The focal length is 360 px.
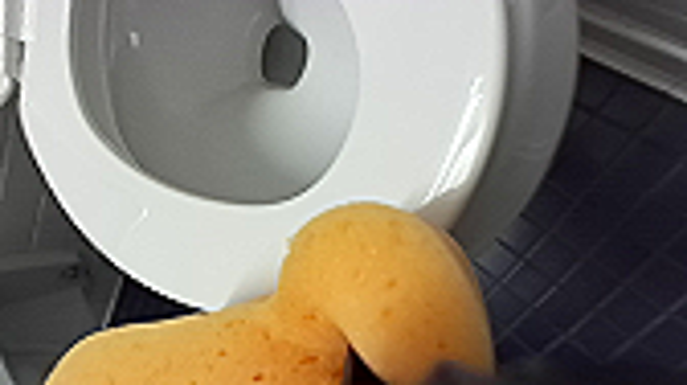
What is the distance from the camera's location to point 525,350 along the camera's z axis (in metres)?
0.53

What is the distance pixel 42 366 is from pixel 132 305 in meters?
0.34

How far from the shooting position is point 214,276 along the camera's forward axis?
227 mm

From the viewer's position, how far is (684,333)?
1.423ft

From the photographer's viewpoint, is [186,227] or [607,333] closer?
[186,227]

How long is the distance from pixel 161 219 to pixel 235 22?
0.32 m

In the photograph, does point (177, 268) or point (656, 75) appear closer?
point (177, 268)

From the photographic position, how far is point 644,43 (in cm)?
35.3

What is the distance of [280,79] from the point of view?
1.705 ft

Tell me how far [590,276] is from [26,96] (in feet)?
2.28

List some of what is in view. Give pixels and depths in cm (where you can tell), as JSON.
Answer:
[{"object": "orange sponge", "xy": [382, 296]}, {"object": "bowl", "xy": [194, 116], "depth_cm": 44.2}, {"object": "toilet seat", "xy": [439, 112]}]

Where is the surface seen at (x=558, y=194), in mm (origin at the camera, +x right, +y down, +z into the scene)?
(310, -2, 491)

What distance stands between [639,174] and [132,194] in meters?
0.57

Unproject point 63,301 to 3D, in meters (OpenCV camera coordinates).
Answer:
(-0.728, 0.284, 0.956)

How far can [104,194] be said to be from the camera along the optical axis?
296 mm

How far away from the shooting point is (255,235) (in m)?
0.21

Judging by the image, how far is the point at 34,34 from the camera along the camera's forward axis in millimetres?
332

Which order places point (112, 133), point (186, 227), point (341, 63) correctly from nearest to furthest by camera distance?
1. point (186, 227)
2. point (112, 133)
3. point (341, 63)
